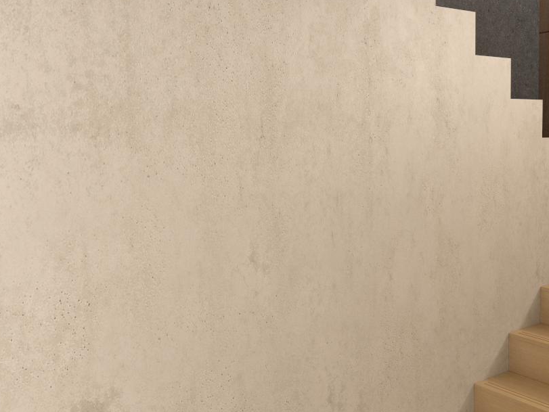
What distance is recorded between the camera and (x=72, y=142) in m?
1.63

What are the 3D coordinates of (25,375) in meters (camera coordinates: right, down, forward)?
(-0.67, 0.45, 1.60)

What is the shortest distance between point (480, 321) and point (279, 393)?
3.59 feet

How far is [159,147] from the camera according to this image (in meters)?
1.77

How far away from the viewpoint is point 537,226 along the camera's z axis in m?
2.91

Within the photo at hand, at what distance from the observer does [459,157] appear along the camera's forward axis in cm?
255

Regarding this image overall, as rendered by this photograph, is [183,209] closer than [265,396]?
Yes

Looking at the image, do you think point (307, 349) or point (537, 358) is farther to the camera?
point (537, 358)

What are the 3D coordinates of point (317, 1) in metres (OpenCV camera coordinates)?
(0.15, -0.71, 2.06)

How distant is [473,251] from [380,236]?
0.57 m

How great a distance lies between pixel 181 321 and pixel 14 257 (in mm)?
541

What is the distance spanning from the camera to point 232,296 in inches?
77.1

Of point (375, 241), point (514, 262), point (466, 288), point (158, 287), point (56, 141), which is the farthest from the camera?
point (514, 262)

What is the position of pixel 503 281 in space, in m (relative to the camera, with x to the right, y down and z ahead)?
(1.05, 0.35, 2.78)

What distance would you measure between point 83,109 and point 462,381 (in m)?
1.98

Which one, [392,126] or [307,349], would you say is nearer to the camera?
[307,349]

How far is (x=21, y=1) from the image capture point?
1520 mm

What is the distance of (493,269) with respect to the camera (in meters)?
2.73

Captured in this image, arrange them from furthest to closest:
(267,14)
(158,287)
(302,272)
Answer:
(302,272) > (267,14) > (158,287)

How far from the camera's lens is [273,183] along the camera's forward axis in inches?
79.4

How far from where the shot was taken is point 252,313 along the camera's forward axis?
201cm

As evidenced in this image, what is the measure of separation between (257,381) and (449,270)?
101 centimetres

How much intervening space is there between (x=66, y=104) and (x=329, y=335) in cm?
123
